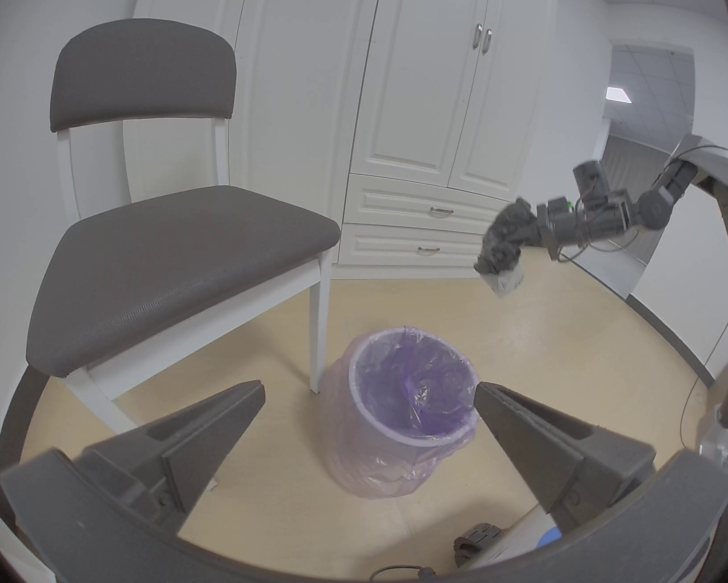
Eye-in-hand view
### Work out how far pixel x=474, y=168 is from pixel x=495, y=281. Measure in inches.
Roughly 26.2 in.

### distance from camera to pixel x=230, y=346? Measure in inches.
Estimated at 24.5 in.

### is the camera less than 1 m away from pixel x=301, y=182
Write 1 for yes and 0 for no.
1

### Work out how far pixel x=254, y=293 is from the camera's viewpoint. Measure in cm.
Approximately 25.7 cm.

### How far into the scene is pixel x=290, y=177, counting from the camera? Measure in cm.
Close to 68.6 cm.

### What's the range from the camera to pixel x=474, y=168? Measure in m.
It's 0.800 m away.

